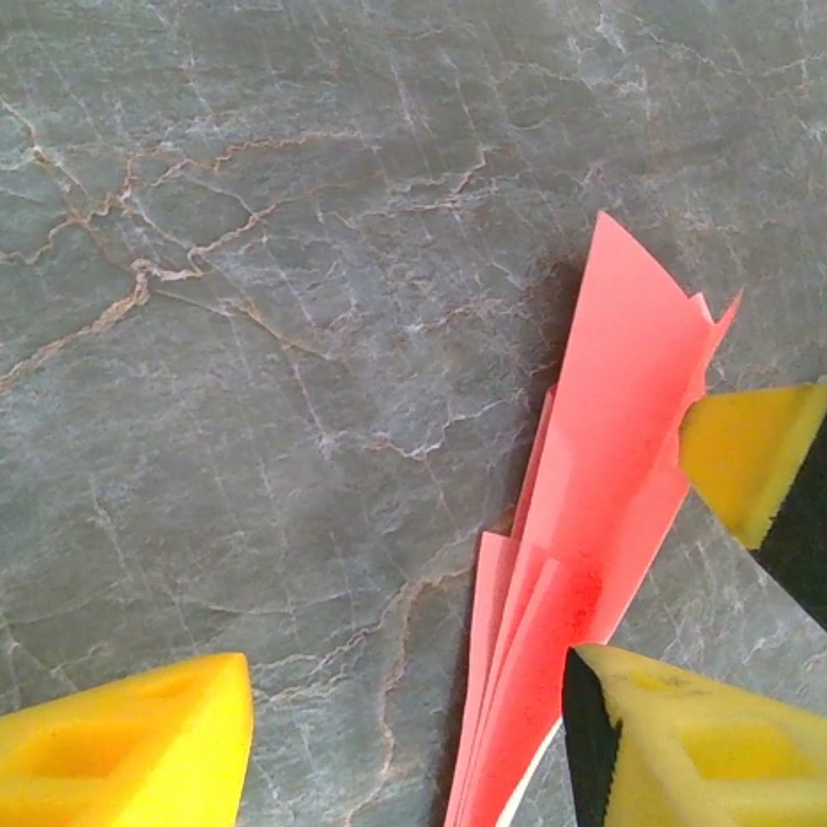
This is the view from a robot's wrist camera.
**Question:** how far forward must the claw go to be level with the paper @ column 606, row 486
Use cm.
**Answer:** 10.9 centimeters

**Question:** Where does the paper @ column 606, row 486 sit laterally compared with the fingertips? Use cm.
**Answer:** 6.0 centimeters right

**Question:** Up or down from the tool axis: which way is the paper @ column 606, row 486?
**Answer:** down

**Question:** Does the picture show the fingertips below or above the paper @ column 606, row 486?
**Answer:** below

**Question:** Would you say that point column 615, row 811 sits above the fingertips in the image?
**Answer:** no

